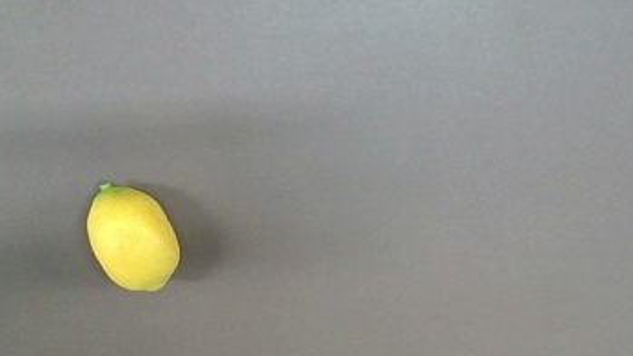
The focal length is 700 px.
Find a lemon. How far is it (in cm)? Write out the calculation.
Location: (129, 229)
Edge pixels: (133, 189), (133, 289)
Size in the image = 289 - 189 = 100 px
Physical size: about 7.6 cm
Depth = focal length * physical size / size in the image = 700 * 7.6 / 100 = 53.2 cm
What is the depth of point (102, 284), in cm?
59.4
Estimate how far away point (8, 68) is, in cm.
55.3
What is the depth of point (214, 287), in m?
0.602
